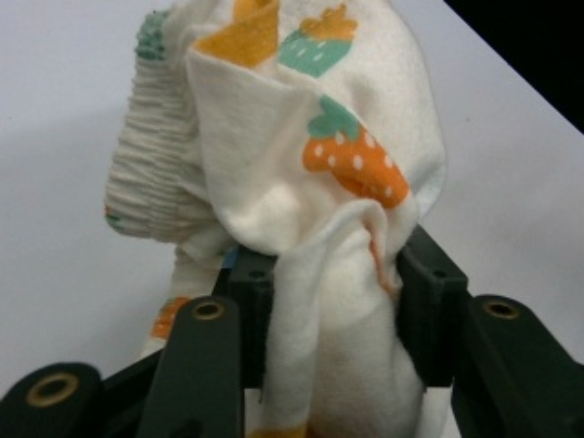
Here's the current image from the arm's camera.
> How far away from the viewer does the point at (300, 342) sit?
7.7 centimetres.
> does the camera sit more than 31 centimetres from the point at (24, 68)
No.
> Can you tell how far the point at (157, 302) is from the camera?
18.8 centimetres.
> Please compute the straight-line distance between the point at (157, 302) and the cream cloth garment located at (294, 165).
13.2 centimetres.
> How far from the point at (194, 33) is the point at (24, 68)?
19.6 centimetres.
